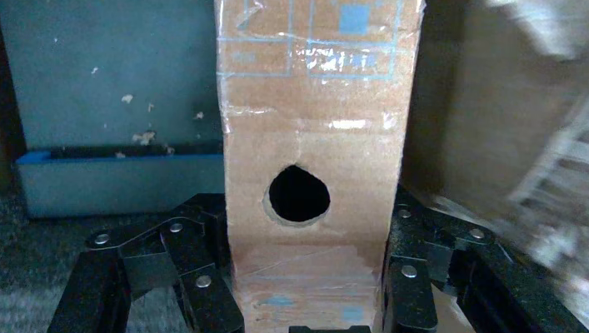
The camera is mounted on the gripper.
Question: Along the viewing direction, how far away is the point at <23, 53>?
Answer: Looks like 8.1 in.

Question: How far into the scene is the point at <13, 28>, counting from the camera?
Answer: Its depth is about 7.9 in.

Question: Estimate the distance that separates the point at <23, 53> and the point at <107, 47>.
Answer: About 1.9 in, straight-line.

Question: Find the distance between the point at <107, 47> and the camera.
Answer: It's roughly 8.2 in from the lens.

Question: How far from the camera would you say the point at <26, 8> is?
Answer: Looks like 7.8 in.

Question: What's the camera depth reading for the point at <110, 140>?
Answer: That's 8.8 in.

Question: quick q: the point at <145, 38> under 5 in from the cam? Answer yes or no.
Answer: no

